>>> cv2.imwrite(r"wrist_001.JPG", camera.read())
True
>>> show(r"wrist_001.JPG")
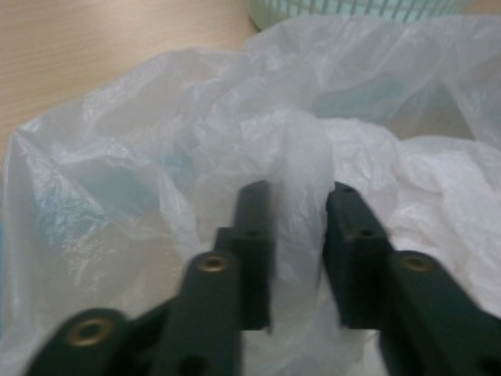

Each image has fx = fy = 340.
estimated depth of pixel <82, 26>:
11.3 inches
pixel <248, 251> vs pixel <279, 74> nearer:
pixel <248, 251>
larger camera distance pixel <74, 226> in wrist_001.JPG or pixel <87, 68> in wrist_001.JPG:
pixel <87, 68> in wrist_001.JPG
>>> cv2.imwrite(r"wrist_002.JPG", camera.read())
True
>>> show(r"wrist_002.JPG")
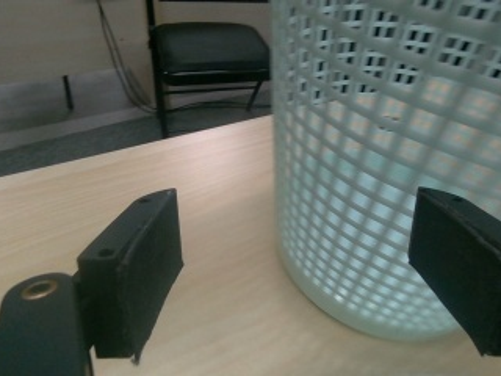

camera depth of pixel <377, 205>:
6.5 inches
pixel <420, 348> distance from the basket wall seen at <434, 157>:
6.8 inches
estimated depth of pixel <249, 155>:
15.3 inches
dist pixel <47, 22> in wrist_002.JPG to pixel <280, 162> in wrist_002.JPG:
50.1 inches
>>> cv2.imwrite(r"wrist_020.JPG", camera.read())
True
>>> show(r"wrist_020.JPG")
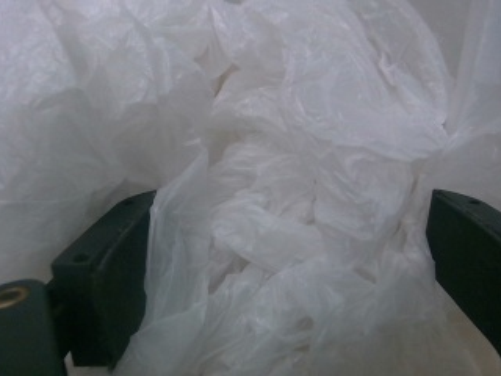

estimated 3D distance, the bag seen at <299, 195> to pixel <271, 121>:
1.1 inches
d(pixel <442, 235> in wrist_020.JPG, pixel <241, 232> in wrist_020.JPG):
2.3 inches
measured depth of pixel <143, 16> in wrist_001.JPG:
12.0 inches
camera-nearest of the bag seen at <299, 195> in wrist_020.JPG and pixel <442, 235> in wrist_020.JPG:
pixel <442, 235> in wrist_020.JPG
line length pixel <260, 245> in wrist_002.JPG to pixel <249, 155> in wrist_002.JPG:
4.9 inches
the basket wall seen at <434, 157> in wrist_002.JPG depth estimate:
5.5 inches
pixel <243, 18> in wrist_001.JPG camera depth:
12.5 inches
